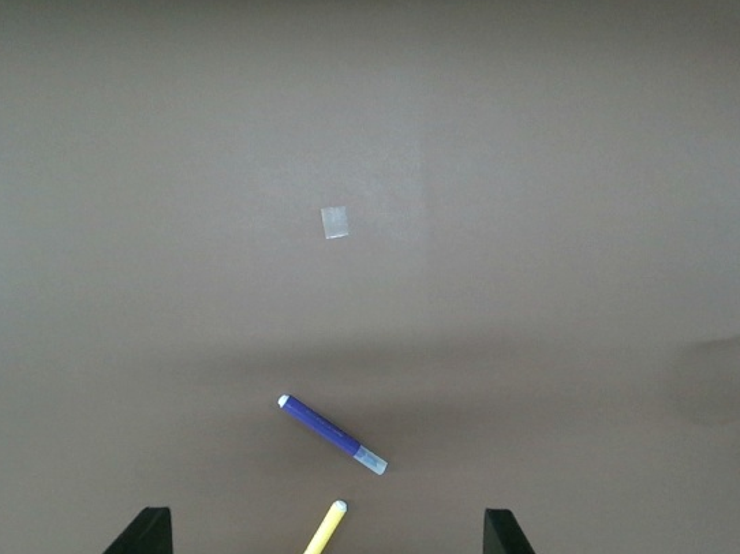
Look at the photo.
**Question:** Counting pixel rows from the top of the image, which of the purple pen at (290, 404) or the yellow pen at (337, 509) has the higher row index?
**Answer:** the yellow pen

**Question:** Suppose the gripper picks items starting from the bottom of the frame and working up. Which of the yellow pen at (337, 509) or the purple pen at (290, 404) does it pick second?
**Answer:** the purple pen

